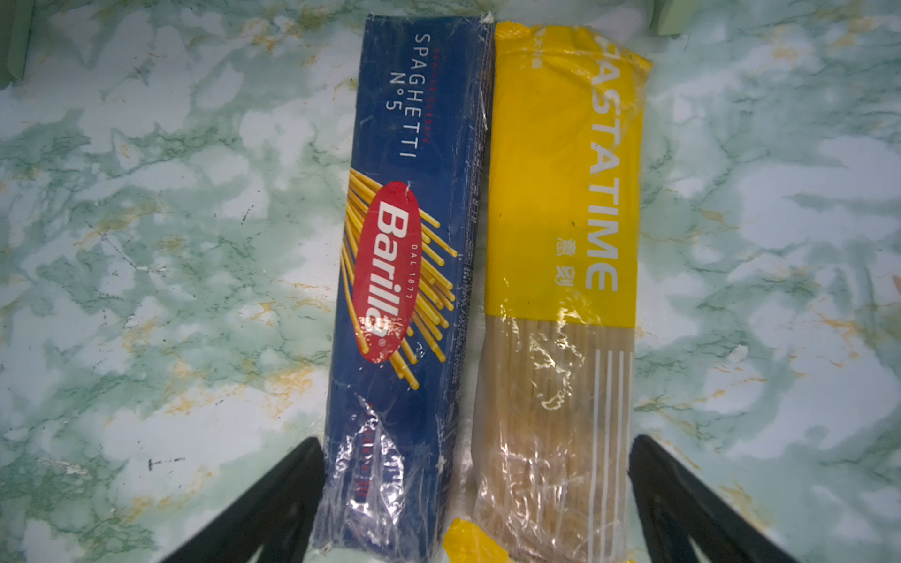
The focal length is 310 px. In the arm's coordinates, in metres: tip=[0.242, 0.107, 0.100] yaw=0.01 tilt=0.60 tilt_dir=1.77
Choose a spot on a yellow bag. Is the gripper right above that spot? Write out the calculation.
Yellow bag: at (560, 195)
Spot straight below the gripper: (488, 398)
Offset right in the image ≈ 0.037 m
Offset up in the image ≈ 0.093 m
Image right, in the arm's axes = (cos(yaw), sin(yaw)) = (cos(0.01), sin(0.01)) = (1.000, 0.010)
Image up, in the arm's axes = (-sin(yaw), cos(yaw)) = (-0.010, 1.000)
Move = offset right × image right + offset up × image up = 0.037 × (1.000, 0.010) + 0.093 × (-0.010, 1.000) = (0.036, 0.093) m
Goal = tip + move = (0.242, 0.107) + (0.036, 0.093) = (0.278, 0.200) m
Length of the move = √(0.036² + 0.093²) = 0.100 m
Lined up (within 0.02 m)? 0.100 ≥ 0.02, so no
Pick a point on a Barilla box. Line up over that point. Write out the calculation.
Barilla box: at (405, 244)
Spot straight below the gripper: (488, 398)
Offset right in the image ≈ -0.039 m
Offset up in the image ≈ 0.071 m
Image right, in the arm's axes = (cos(yaw), sin(yaw)) = (cos(0.01), sin(0.01)) = (1.000, 0.010)
Image up, in the arm's axes = (-sin(yaw), cos(yaw)) = (-0.010, 1.000)
Move = offset right × image right + offset up × image up = -0.039 × (1.000, 0.010) + 0.071 × (-0.010, 1.000) = (-0.040, 0.071) m
Goal = tip + move = (0.242, 0.107) + (-0.040, 0.071) = (0.202, 0.178) m
Length of the move = √((-0.040)² + 0.071²) = 0.081 m
Lined up to begin with (within 0.02 m)? 0.081 ≥ 0.02, so no
